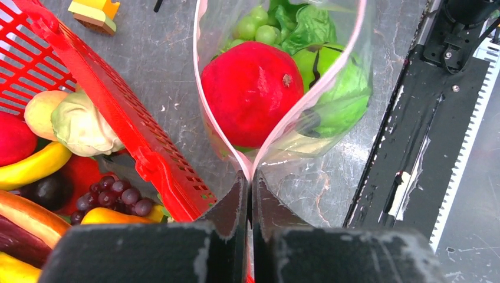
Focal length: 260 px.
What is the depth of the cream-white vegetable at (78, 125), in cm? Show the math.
Physical span ~ 7.5 cm
Endpoints: (61, 102), (99, 153)
Span in pixels = sqrt((99 - 61)**2 + (153 - 102)**2) = 64 px
Distance = focal length * physical span / span in pixels = 260 * 7.5 / 64 = 30.5 cm
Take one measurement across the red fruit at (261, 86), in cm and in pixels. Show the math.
Physical span ~ 6.6 cm
Endpoints: (214, 116), (296, 66)
Span in pixels = sqrt((296 - 214)**2 + (116 - 66)**2) = 96 px
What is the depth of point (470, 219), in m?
0.372
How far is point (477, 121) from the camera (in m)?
0.392
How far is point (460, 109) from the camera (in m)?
0.395
